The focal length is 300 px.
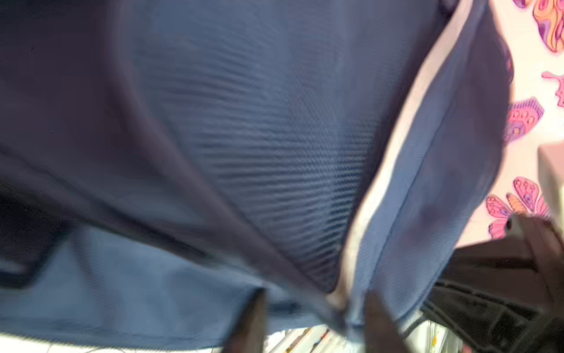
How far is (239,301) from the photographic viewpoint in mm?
177

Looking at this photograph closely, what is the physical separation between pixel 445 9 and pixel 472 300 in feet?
0.550

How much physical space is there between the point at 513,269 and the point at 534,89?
1.883 ft

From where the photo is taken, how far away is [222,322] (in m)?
0.180

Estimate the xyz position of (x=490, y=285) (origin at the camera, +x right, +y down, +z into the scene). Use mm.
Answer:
(118, 57, 164)

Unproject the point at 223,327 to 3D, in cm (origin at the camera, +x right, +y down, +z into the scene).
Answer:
(-3.1, 7.6, 18.1)

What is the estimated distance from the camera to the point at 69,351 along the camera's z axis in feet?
0.595

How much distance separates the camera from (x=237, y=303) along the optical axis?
0.586 ft

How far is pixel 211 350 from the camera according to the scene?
0.829ft

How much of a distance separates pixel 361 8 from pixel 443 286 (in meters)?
0.154

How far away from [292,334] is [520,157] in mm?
587

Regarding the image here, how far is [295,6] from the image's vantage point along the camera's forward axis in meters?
0.092

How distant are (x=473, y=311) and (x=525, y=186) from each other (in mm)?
584

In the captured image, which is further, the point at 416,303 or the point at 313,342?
the point at 313,342

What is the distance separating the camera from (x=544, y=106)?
1.756ft

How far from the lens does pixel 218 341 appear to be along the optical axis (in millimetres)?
185

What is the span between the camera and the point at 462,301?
179 mm

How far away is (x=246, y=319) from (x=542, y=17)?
740mm

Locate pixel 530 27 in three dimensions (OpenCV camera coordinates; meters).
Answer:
(0.500, -0.278, 0.517)
